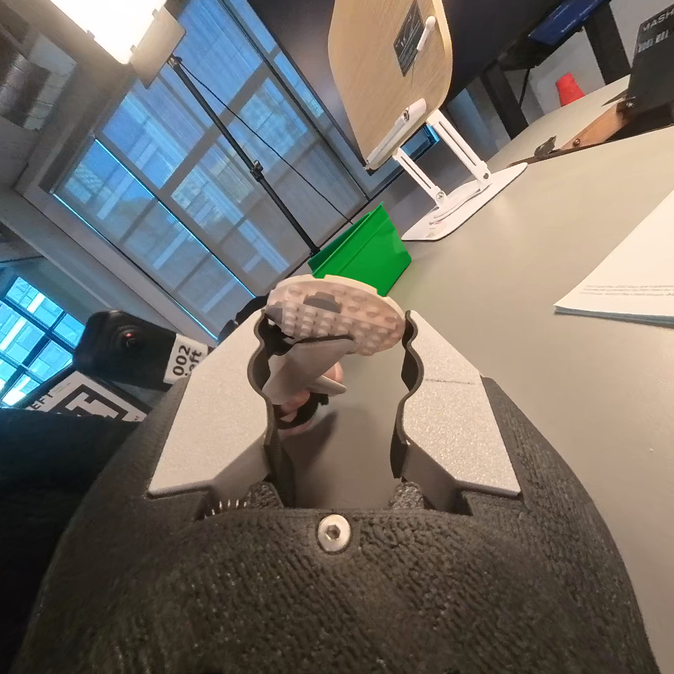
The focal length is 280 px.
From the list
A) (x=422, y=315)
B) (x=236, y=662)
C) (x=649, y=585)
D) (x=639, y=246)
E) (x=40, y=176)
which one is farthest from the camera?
(x=40, y=176)

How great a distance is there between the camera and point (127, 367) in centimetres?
18.9

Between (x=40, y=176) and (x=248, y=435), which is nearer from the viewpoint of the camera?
(x=248, y=435)

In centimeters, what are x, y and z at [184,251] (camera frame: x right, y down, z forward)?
(-158.9, -88.7, 294.6)

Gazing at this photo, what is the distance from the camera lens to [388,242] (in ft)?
1.43

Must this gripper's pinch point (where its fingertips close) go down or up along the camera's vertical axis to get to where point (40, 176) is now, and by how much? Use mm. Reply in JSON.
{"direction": "up", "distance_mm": 1457}

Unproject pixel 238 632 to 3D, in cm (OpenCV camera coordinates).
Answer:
(-1.4, 4.2, 4.0)

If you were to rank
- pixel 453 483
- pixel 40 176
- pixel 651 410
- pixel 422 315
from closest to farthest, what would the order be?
pixel 453 483 < pixel 651 410 < pixel 422 315 < pixel 40 176

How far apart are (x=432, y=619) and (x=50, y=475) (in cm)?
34.2

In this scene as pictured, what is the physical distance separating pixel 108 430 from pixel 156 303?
129.27 inches

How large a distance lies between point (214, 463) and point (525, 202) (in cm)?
41.4

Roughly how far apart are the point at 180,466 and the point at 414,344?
82mm

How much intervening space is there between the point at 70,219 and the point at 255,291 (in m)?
1.85

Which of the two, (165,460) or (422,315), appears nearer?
(165,460)

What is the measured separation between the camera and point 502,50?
1133mm

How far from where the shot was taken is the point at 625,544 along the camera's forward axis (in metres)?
0.09

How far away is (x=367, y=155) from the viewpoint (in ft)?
2.00

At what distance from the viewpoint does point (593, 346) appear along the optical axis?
5.80 inches

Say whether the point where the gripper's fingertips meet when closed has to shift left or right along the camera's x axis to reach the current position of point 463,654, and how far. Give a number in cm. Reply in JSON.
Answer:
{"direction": "right", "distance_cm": 1.7}

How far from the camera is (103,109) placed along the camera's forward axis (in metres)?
2.44

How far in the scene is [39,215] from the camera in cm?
266.6

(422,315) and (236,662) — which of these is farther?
(422,315)

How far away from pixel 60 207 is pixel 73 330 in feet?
4.51

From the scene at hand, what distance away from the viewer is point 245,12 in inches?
86.39

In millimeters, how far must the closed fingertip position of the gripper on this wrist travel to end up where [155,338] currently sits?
142

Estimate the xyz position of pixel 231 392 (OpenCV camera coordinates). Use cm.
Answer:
(-3.2, 1.7, 8.5)

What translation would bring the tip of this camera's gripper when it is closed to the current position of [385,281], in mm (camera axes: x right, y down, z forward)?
(75, -70, 276)
